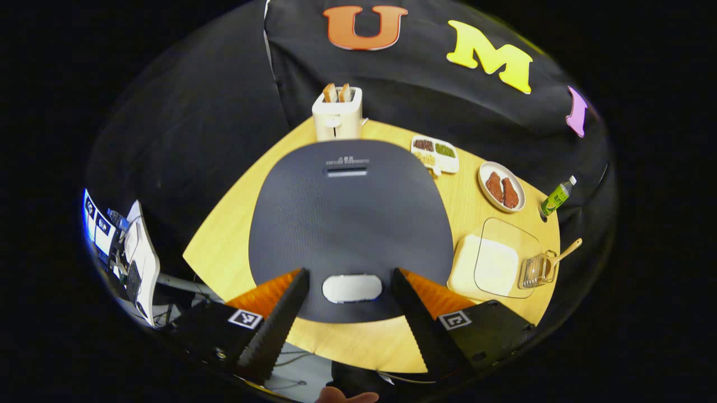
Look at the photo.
> How far away does pixel (x=221, y=170) sit from the point where this was shot? (Unit: m)
0.637
> How far off is pixel (x=413, y=162) from whoever took this picture? (Unit: m)
0.193
> Pixel (x=226, y=123) is how far from the camera? (Unit: m)
0.524
> Under 0.21 m from the camera, pixel (x=316, y=276)?
yes
